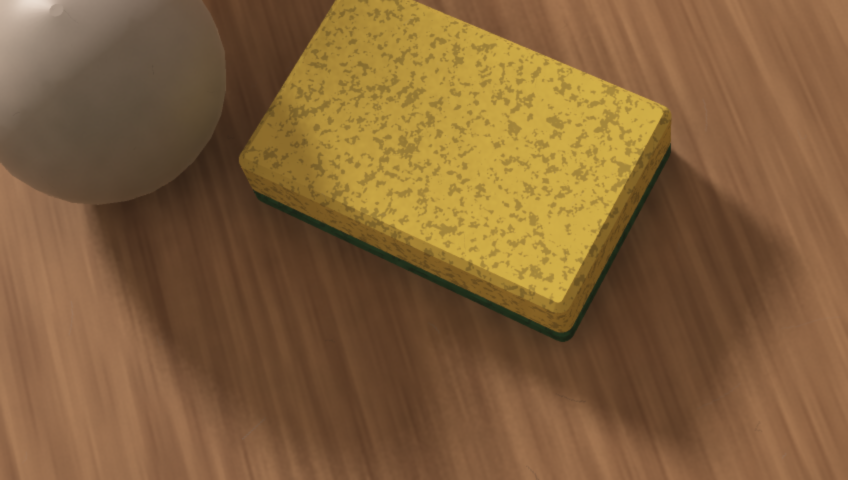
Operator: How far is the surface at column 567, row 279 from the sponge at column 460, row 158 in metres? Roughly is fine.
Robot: From the surface at column 567, row 279 to the sponge at column 460, row 158 it is 0.04 m.
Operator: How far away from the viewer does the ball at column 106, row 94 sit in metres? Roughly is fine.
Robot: The range from the camera to the ball at column 106, row 94 is 0.43 m.
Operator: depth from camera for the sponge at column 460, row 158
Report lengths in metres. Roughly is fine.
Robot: The sponge at column 460, row 158 is at a depth of 0.45 m.
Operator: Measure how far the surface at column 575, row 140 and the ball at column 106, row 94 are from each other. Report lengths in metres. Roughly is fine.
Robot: The distance of the surface at column 575, row 140 from the ball at column 106, row 94 is about 0.12 m.
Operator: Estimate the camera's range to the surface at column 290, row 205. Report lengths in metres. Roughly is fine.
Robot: Measured from the camera, the surface at column 290, row 205 is 0.47 m away.
